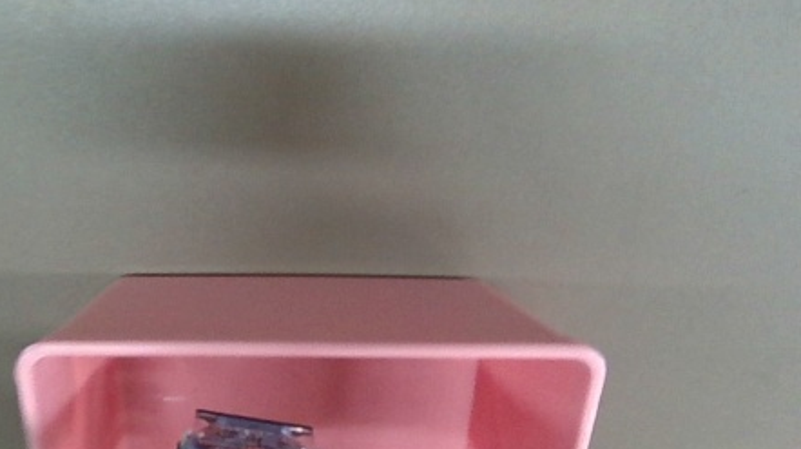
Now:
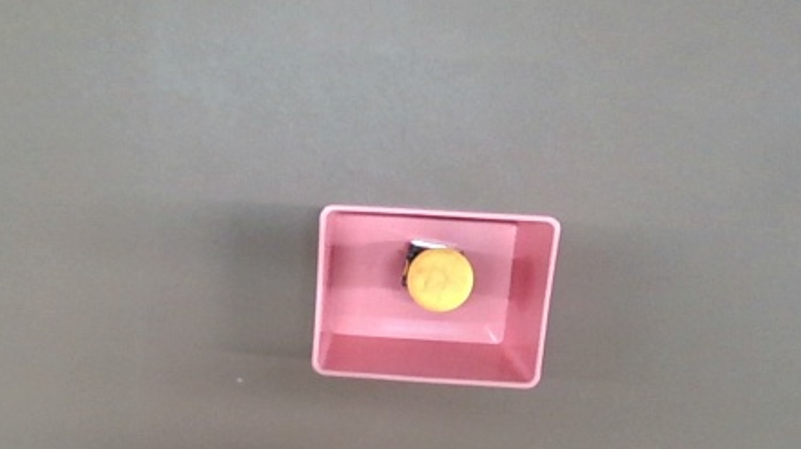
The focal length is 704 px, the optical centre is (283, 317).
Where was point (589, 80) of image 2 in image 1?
out of view
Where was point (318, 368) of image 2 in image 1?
out of view
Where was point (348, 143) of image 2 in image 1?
[125, 150]
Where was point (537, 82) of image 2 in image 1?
[532, 2]
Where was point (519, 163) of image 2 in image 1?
[490, 181]
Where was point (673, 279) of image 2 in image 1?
[766, 384]
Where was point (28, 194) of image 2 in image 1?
out of view
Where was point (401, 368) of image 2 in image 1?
out of view
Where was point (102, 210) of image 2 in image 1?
out of view
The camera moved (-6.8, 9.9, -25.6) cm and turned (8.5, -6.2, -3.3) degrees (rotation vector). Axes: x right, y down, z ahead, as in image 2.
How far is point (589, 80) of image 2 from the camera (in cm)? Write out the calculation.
Same point in image 1: out of view, so can't triangulate
Depth by eye ≈ 46.3 cm
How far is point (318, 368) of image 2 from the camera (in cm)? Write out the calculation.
Same point in image 1: out of view, so can't triangulate
Depth by eye ≈ 45.0 cm
